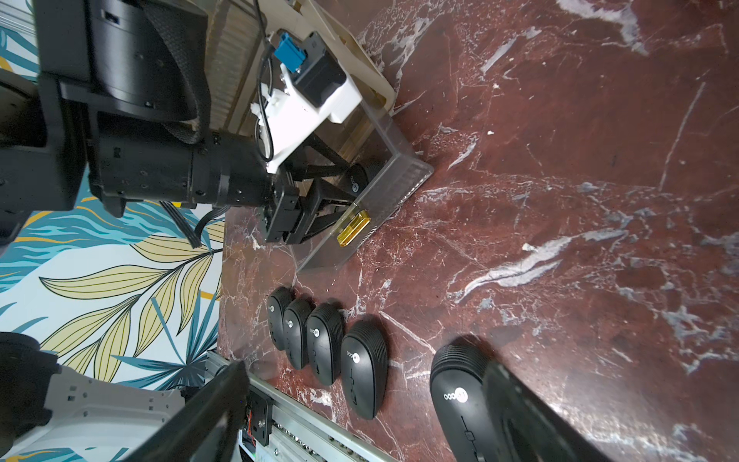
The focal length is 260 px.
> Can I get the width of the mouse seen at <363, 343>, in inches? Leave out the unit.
2.1
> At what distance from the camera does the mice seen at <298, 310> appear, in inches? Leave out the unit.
15.3
